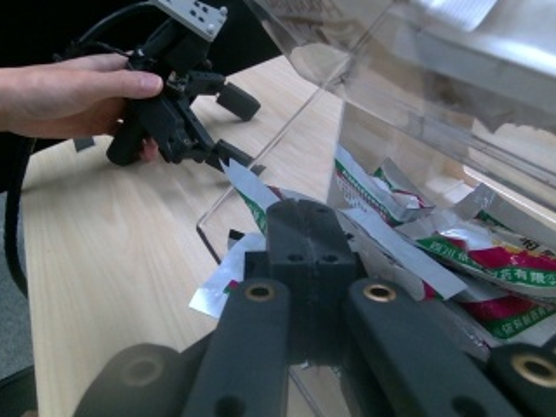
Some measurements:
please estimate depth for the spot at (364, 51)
approx. 0.097 metres
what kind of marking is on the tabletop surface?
light wood grain
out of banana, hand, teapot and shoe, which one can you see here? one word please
hand
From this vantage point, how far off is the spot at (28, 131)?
approx. 0.303 metres
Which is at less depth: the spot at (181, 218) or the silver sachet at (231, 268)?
the silver sachet at (231, 268)
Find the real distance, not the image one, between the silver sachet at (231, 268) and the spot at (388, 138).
approx. 0.131 metres
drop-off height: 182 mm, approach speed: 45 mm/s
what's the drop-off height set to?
the drop-off height is 182 mm.
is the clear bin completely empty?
no, there are packets in it
